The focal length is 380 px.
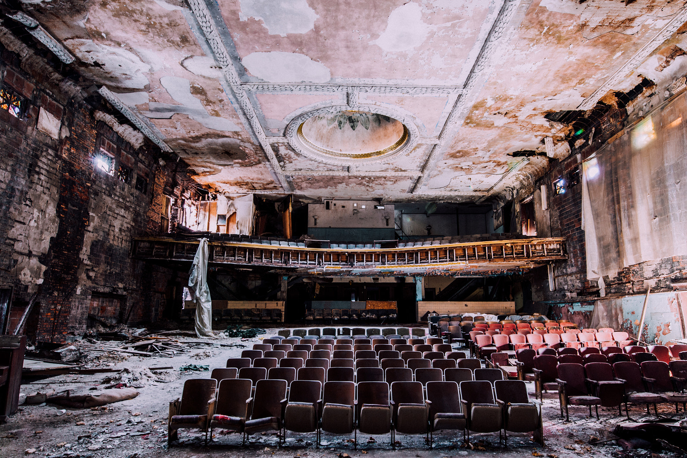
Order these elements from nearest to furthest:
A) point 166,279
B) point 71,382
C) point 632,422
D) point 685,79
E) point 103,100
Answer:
1. point 632,422
2. point 71,382
3. point 685,79
4. point 103,100
5. point 166,279

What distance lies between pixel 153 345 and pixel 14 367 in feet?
20.3

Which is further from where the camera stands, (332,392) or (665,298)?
(665,298)

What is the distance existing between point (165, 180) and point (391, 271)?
439 inches

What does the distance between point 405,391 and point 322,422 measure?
3.70 ft

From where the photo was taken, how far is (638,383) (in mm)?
5369

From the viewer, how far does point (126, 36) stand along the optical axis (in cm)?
1019

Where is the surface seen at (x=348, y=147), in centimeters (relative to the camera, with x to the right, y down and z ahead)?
(27, -377, 1810)

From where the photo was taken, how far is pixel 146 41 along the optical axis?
10.3 metres

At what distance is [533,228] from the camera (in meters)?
18.2

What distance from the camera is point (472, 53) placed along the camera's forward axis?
10324mm

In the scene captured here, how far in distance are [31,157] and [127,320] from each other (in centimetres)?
676

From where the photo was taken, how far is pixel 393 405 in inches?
178

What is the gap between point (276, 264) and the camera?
17967mm

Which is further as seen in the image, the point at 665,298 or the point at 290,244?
the point at 290,244

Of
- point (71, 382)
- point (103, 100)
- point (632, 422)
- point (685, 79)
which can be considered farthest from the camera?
point (103, 100)

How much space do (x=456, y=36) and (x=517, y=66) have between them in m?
2.30

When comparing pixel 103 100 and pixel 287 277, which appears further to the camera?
pixel 287 277

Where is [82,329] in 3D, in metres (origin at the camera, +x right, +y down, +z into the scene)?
(-7.96, 3.09, 12.01)

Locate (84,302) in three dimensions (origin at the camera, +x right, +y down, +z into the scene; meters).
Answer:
(-7.99, 2.31, 12.19)

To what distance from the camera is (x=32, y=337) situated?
33.7 ft

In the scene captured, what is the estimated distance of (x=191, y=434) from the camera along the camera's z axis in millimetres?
4581

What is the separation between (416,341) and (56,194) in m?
10.6
